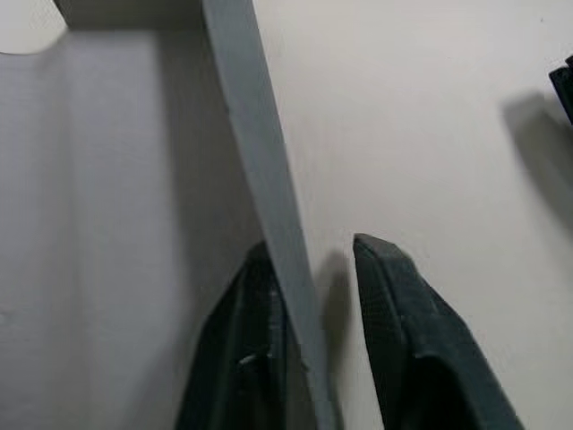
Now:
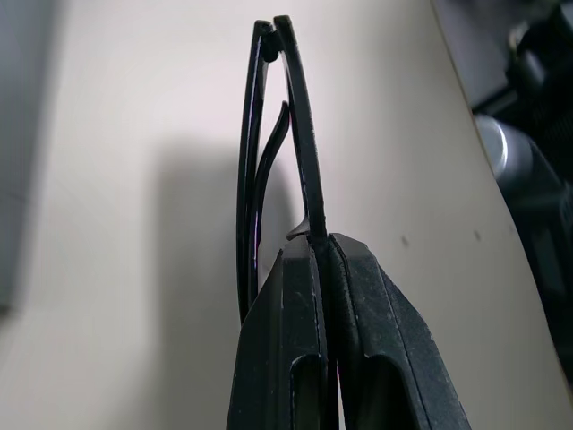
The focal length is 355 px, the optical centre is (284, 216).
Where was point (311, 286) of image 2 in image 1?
on the gripper
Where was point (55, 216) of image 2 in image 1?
[369, 113]
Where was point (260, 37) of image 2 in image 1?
moved
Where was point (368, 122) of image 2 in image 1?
out of view
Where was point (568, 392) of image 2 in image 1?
out of view
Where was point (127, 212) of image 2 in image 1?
[437, 112]
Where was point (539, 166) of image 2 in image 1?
out of view
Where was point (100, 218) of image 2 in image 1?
[412, 116]
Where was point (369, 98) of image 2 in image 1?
out of view
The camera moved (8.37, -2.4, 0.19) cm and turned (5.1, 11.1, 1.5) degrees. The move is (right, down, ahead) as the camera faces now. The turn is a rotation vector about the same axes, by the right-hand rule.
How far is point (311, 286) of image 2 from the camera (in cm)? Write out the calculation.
Same point in image 1: it moves with the camera, so can't triangulate
Depth by eye ≈ 6.9 cm
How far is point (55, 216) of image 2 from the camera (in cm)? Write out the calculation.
Same point in image 1: (369, 113)
Lens distortion: small
Without the rotation = (369, 113) rotated by (-5.1, -11.1, -1.5) degrees = (295, 148)
Disparity in x = 295 - 55 = 240 px
Pixels from centre = 295 - 284 = 11 px
Depth = (focal length * move right - pixels from centre * move ahead) / disparity = (355 * 8.37 - 11 * 0.19) / 240 = (2971.35 - 2.09) / 240 = 2969.26 / 240 = 12.4 cm
